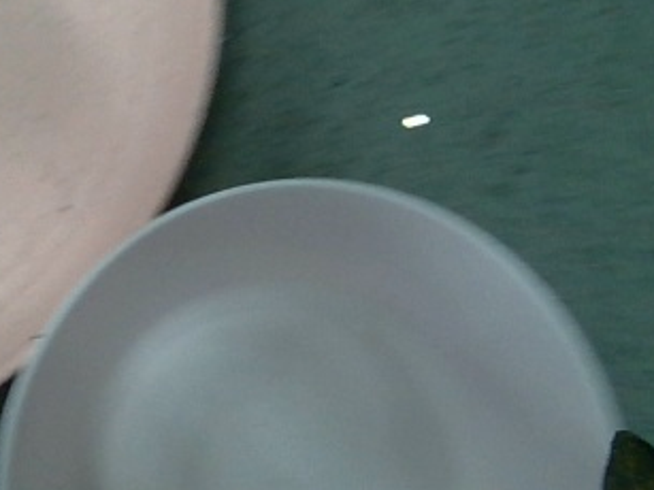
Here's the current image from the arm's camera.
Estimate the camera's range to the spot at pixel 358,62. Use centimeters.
24.4 cm
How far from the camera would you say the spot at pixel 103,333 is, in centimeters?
17.3 cm
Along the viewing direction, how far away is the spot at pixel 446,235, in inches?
7.1 in
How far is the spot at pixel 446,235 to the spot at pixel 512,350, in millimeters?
29 mm
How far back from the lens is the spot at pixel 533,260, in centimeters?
23.7 cm
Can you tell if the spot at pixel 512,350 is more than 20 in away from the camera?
no
